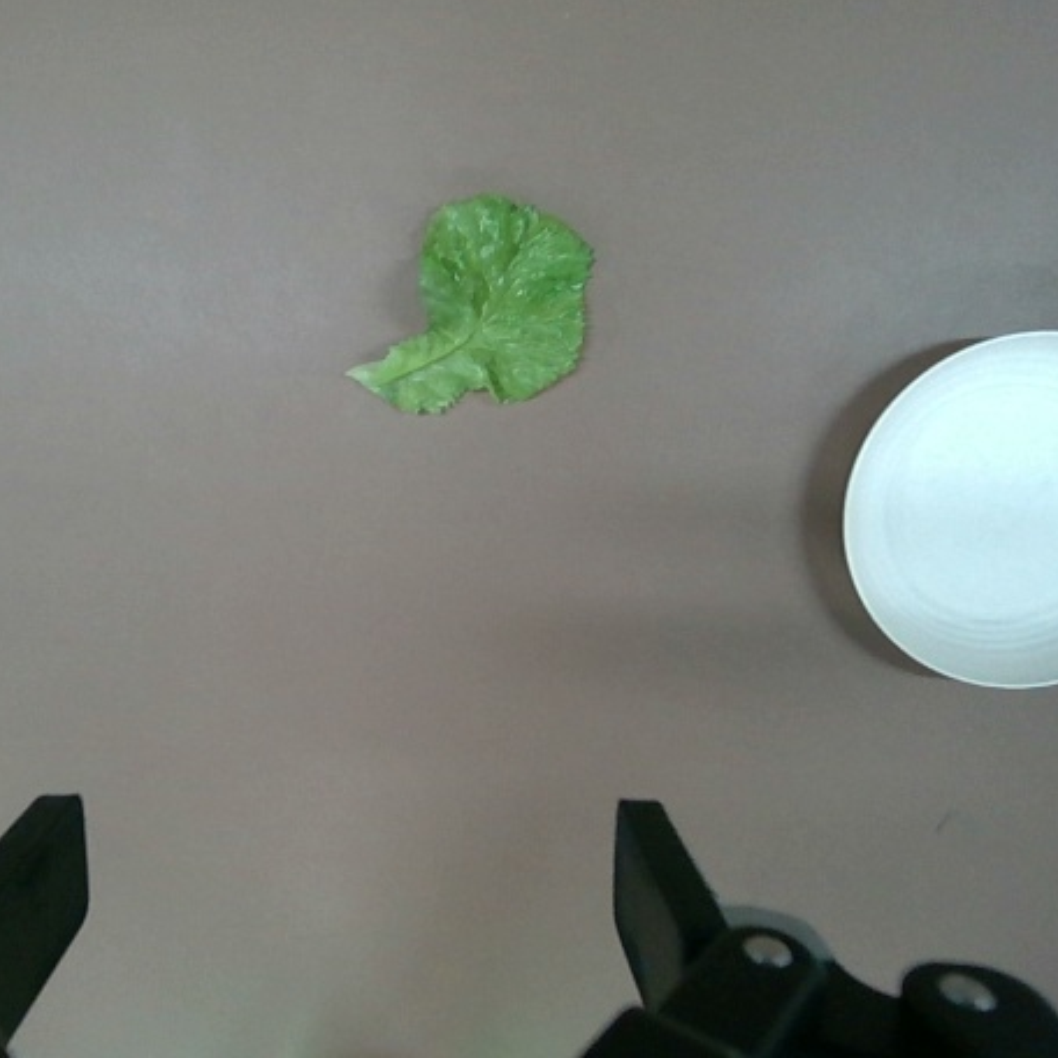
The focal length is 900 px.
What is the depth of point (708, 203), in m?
0.567
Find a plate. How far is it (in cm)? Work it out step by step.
Pixel: (994, 488)
Edges: (991, 339), (991, 685)
Size in pixels = 685 - 339 = 346 px
Physical size ≈ 21.9 cm
Depth = focal length · physical size / size in pixels = 900 · 21.9 / 346 = 57.0 cm
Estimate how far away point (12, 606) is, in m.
0.638
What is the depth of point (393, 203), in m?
0.580
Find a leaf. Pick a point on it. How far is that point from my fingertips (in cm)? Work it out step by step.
Where the fingertips would meet: at (349, 851), depth ≈ 16.4 cm
Leaf: at (504, 270), depth ≈ 57.3 cm
Forward = object depth - fingertip depth = 57.3 - 16.4 = 40.9 cm
Right of the fingertips ≈ 7.3 cm
Down from the fingertips ≈ -21.6 cm
Distance = √(forward² + right² + down²) = √(40.9² + 7.3² + (-21.6)²) = 46.8 cm
